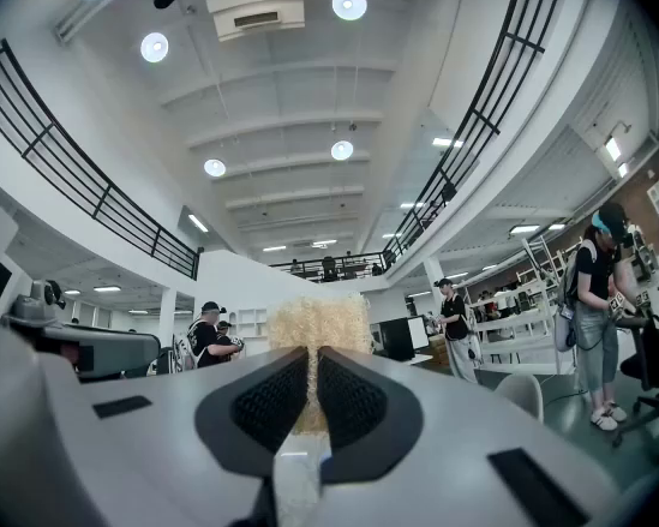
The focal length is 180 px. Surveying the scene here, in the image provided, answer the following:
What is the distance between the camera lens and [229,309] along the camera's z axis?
3.56 meters

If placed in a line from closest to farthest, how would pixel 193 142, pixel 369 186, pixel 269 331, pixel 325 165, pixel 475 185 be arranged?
1. pixel 269 331
2. pixel 475 185
3. pixel 193 142
4. pixel 325 165
5. pixel 369 186

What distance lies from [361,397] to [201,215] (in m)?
5.74

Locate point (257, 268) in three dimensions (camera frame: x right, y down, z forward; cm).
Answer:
(-168.0, 11.9, 401.2)

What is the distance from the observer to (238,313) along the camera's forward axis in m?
3.56

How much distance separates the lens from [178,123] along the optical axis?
272.3 cm

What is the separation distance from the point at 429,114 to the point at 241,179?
509.5cm

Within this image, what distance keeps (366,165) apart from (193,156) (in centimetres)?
500.7

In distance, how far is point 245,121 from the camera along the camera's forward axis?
3.32 metres

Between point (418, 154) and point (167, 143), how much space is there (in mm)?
6160

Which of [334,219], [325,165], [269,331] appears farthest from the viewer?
[334,219]

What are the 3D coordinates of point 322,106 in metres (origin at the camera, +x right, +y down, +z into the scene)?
(-0.107, -3.713, 3.423)

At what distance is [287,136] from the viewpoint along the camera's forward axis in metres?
3.92

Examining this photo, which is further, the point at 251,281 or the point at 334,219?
the point at 334,219

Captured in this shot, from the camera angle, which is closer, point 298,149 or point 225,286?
point 225,286

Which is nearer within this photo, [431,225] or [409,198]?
[431,225]

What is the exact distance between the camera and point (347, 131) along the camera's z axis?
410.1cm

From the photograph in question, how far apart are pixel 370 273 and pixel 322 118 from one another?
463.5 centimetres

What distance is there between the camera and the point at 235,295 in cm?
369.4

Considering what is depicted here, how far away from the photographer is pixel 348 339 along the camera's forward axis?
4.12 inches

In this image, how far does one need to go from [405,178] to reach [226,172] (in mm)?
4991

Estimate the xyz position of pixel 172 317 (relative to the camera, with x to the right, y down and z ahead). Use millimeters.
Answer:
(-3257, 1171, 2915)

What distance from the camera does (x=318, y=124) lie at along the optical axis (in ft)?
12.47
